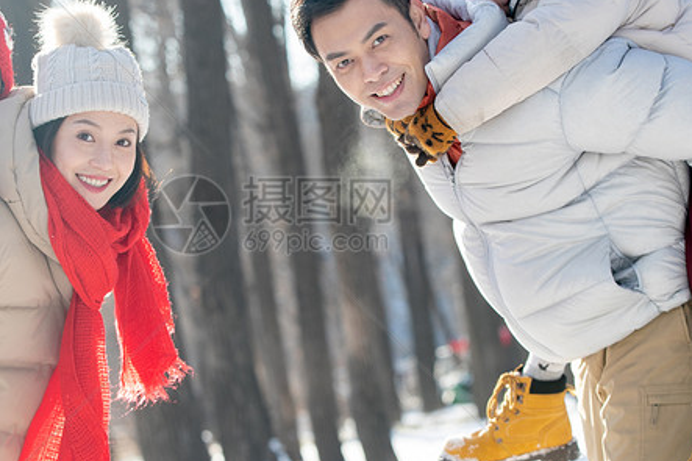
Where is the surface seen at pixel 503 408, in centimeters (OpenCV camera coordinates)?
(42, 48, 282)

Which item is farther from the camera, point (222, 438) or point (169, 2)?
point (169, 2)

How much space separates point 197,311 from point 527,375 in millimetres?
7657

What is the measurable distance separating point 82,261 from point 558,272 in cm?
115

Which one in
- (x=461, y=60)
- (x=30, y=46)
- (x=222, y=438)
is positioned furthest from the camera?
(x=222, y=438)

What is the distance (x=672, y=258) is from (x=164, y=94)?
1521 centimetres

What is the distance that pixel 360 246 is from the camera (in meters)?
9.87

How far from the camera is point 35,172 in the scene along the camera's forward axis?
251 centimetres

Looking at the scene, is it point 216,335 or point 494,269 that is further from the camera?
point 216,335

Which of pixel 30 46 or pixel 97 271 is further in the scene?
pixel 30 46

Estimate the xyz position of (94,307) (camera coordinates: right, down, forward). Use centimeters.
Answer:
(-64, 20, 261)

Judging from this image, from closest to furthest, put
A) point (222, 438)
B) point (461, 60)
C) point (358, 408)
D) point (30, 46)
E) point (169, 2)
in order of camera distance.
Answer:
point (461, 60)
point (30, 46)
point (358, 408)
point (222, 438)
point (169, 2)

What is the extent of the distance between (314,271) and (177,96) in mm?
9397

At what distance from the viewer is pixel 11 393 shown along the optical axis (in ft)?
8.43

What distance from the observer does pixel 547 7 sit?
232 centimetres

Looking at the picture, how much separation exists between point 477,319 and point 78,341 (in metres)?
11.4

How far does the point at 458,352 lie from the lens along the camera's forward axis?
3046cm

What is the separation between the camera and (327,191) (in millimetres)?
10055

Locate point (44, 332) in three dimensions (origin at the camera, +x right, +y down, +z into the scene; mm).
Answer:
(-786, 265, 2645)

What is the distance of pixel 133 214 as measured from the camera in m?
2.78

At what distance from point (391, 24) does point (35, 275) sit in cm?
109

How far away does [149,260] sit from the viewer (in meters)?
2.94

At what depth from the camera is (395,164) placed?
1355 centimetres
